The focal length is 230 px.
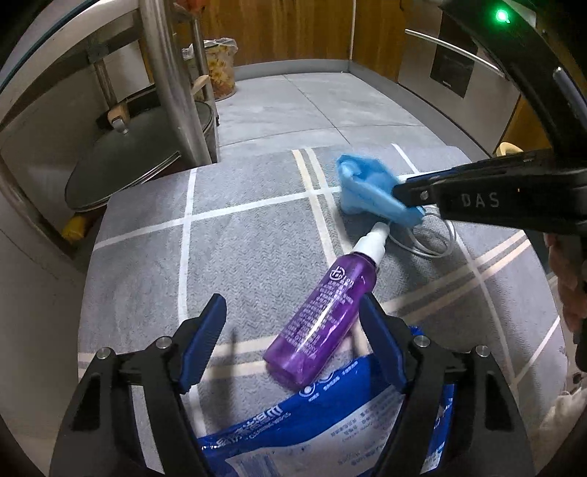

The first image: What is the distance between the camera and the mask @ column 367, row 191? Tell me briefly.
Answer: Its depth is about 144 mm.
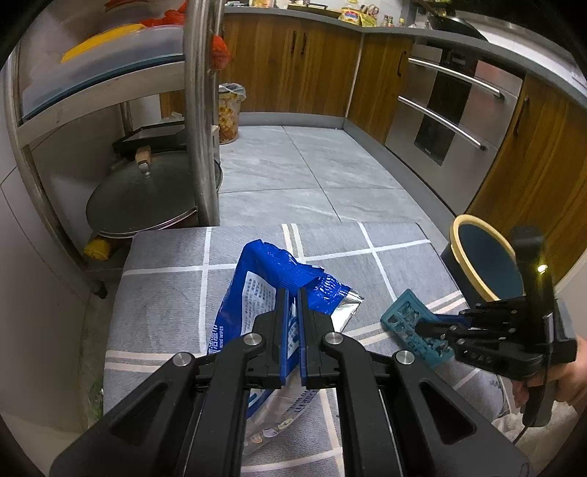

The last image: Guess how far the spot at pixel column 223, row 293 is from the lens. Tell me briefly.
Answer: Depth: 258 mm.
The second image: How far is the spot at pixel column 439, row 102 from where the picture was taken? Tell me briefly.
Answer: The depth is 637 mm.
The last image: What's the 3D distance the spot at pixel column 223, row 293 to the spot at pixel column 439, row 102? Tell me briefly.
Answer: Looks like 999 mm.
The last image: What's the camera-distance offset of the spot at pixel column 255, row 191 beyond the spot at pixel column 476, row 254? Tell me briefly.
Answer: Approximately 366 mm.
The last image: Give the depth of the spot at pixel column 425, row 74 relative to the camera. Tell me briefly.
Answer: 645 mm, roughly.
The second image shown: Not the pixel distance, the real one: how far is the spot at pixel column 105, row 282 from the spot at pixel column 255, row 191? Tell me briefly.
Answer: Estimated: 585 mm.
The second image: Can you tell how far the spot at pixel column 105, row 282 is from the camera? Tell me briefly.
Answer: It's roughly 439 mm from the lens.
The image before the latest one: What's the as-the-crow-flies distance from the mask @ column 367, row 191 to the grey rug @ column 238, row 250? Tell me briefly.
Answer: Best guess: 105 mm.
